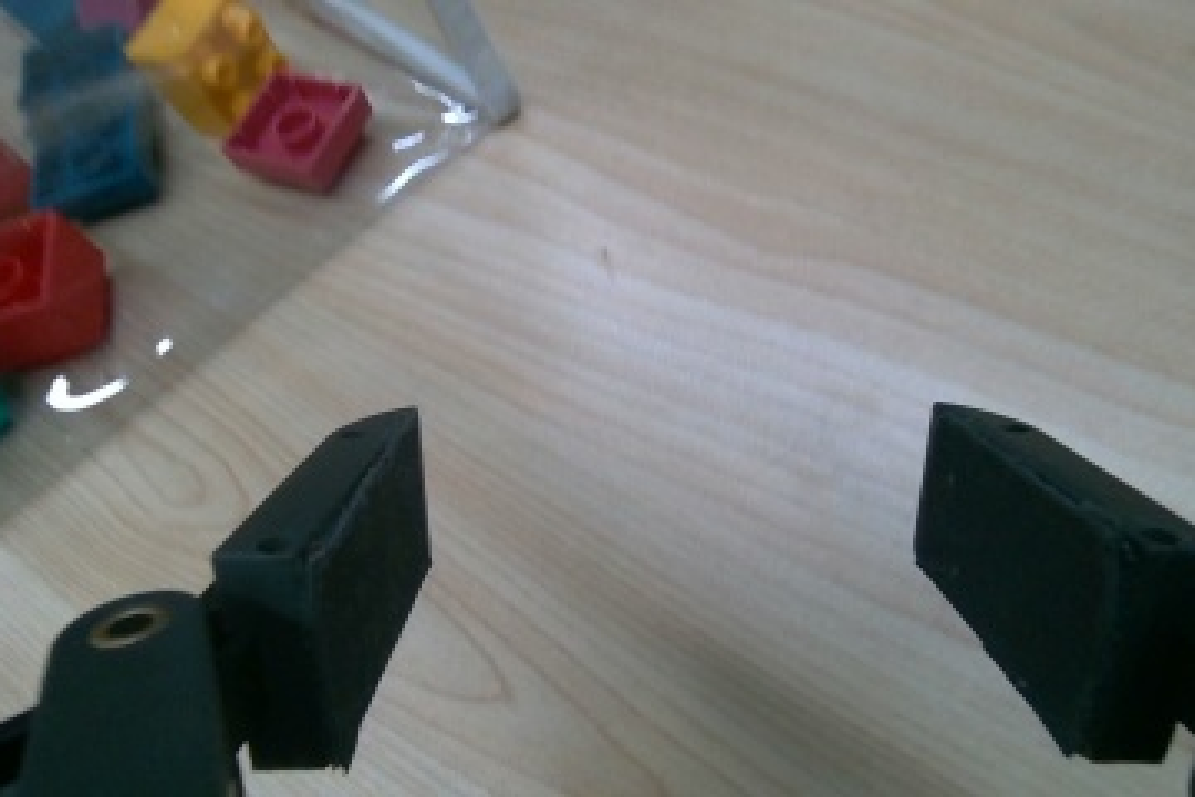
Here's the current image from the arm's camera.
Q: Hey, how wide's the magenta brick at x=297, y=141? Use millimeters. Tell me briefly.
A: Maybe 32 mm.
